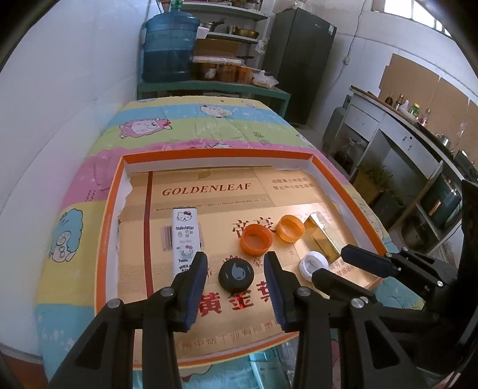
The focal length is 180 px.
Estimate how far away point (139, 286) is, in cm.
13.1
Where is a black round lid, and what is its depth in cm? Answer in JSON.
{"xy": [236, 273], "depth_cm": 14.6}
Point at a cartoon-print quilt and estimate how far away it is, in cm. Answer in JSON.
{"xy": [188, 122], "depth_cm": 36.7}
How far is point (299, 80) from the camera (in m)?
1.577
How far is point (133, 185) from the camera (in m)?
0.207
